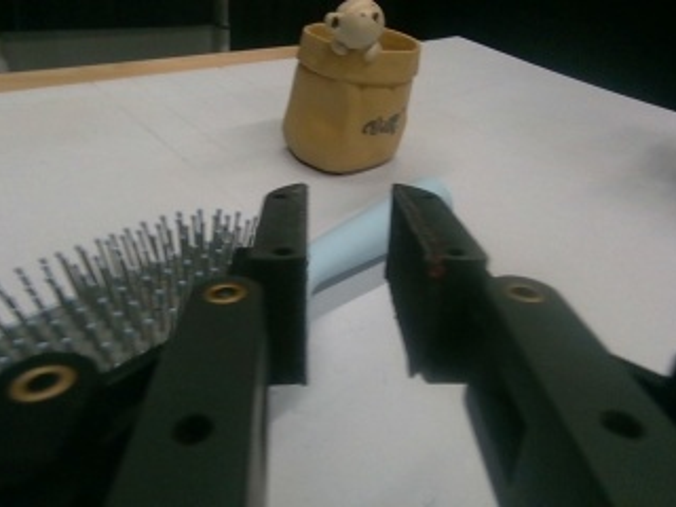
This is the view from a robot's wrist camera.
Estimate depth: the spot at 108,127. Use centimeters. Tell me briefly.
Answer: It's roughly 30.9 cm from the lens.
Estimate depth: the spot at 645,163. Use centimeters. Tell me briefly.
Answer: It's roughly 39.8 cm from the lens.
Estimate depth: the spot at 237,153. Use centimeters. Tell me briefly.
Answer: It's roughly 30.7 cm from the lens.
Estimate depth: the spot at 611,144. Use centimeters. Tell me briefly.
Answer: It's roughly 42.4 cm from the lens.
